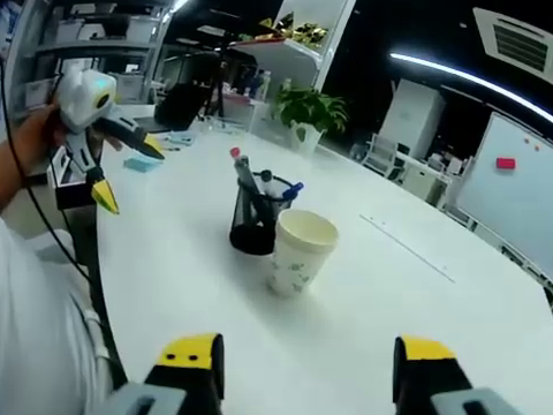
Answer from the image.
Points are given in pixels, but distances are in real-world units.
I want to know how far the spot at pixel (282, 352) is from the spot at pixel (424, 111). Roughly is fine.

19 feet

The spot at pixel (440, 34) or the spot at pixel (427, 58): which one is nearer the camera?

the spot at pixel (440, 34)

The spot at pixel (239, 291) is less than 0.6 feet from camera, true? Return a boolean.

false

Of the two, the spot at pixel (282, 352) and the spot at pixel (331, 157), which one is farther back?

the spot at pixel (331, 157)

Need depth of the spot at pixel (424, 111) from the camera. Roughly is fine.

15 feet

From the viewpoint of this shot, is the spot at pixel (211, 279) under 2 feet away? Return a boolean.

true

